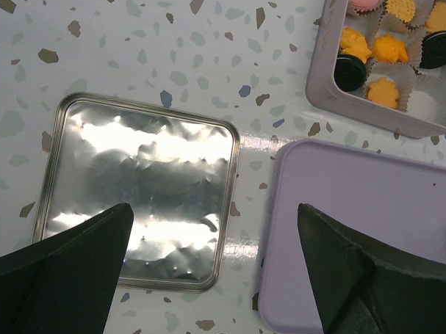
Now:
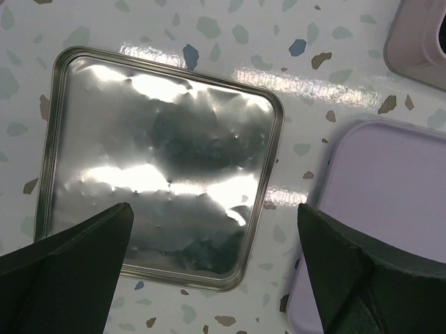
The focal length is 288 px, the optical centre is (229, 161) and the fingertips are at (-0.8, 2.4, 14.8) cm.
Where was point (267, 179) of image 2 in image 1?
[231, 191]
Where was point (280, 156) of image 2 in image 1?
[239, 172]
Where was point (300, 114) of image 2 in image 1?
[251, 138]
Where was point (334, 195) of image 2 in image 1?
[284, 200]
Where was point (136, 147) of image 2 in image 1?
[122, 171]
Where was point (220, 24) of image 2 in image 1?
[187, 76]
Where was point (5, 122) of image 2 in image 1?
[9, 154]
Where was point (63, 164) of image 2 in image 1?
[59, 189]
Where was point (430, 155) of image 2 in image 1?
[350, 165]
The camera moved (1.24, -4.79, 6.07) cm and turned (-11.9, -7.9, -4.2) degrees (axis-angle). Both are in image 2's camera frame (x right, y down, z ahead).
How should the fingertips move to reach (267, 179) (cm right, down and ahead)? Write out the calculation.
Match in image 1: (231, 191)
Lens distortion: small
Corrected for the turn = (231, 191) rotated by (11.9, 7.9, 4.2) degrees = (271, 132)
Disparity in y = 132 − 179 = -47 px
Pixels from centre = 132 − 161 = -29 px
Depth = (focal length × move down − pixels from centre × move ahead) ÷ disparity = (288 × (-4.79) − (-29) × 6.07) ÷ (-47) = (-1379.52 − (-176.03)) ÷ (-47) = -1203.49 ÷ (-47) = 25.6 cm
Right of the camera = (x − centre x) × depth ÷ focal length = (267 − 229) × 25.6 ÷ 288 = 3.4 cm
Down from the camera = (y − centre y) × depth ÷ focal length = (179 − 161) × 25.6 ÷ 288 = 1.6 cm
Offset = (right, down, depth) − fingertips = (3.4, 1.6, 25.6) − (-0.8, 2.4, 14.8) = (4.2, -0.8, 10.8) cm
If I closed now, would that point be between the fingertips? no
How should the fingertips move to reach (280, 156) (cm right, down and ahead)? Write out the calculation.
Match in image 1: (239, 172)
Lens distortion: small
Corrected for the turn = (239, 172) rotated by (11.9, 7.9, 4.2) degrees = (281, 114)
Disparity in y = 114 − 156 = -42 px
Pixels from centre = 114 − 161 = -47 px
Depth = (focal length × move down − pixels from centre × move ahead) ÷ disparity = (288 × (-4.79) − (-47) × 6.07) ÷ (-42) = (-1379.52 − (-285.29)) ÷ (-42) = -1094.23 ÷ (-42) = 26.1 cm
Right of the camera = (x − centre x) × depth ÷ focal length = (280 − 229) × 26.1 ÷ 288 = 4.6 cm
Down from the camera = (y − centre y) × depth ÷ focal length = (156 − 161) × 26.1 ÷ 288 = -0.5 cm
Offset = (right, down, depth) − fingertips = (4.6, -0.5, 26.1) − (-0.8, 2.4, 14.8) = (5.4, -2.9, 11.3) cm
If I closed now, would that point be between the fingertips? no
